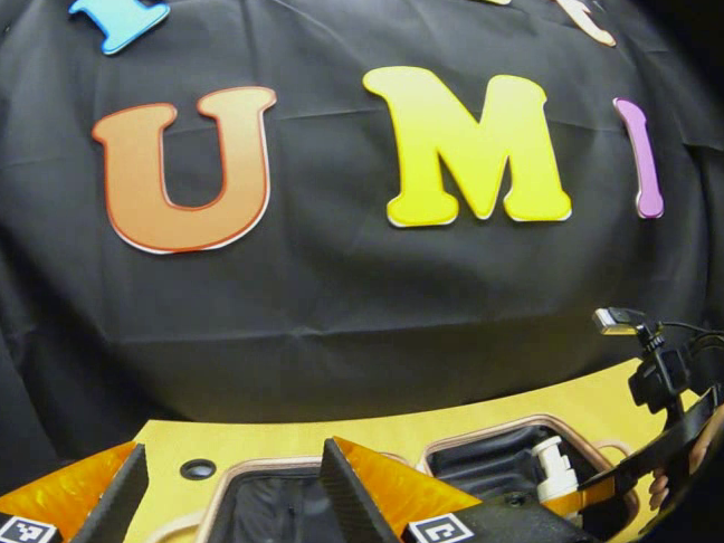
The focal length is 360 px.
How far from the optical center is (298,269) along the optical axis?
1.618ft

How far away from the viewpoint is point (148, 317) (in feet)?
1.489

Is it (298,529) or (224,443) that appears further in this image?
(224,443)

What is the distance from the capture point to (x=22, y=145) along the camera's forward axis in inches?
14.21

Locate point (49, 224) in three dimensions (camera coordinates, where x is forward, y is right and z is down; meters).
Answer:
(0.392, -0.477, -0.099)

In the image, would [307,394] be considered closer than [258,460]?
No

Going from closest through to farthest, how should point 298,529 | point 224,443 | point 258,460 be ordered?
1. point 298,529
2. point 258,460
3. point 224,443

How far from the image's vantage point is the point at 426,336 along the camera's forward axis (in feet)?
1.768

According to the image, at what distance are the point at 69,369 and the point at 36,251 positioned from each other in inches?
9.69

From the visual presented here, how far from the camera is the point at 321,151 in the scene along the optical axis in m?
0.486

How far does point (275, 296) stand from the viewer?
0.490m

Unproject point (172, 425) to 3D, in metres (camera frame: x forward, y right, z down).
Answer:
(0.462, -0.290, 0.287)

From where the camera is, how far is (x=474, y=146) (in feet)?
1.721

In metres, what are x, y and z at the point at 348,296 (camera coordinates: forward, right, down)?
(0.510, -0.019, 0.041)

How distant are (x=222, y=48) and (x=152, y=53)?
0.424ft

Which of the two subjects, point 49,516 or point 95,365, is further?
point 95,365

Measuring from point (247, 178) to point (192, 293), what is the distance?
20.7 centimetres

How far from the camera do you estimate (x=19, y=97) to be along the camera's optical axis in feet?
1.130

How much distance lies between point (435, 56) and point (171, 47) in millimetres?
448

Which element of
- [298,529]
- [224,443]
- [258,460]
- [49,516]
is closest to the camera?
[49,516]

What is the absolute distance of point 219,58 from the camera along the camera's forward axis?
449mm

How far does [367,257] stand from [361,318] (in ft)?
0.331

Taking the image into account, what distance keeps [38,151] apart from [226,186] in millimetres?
355
